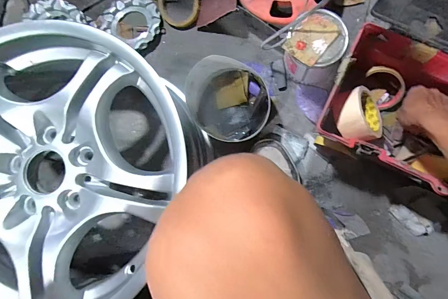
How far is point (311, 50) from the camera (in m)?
0.503
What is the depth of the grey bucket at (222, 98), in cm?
57.4
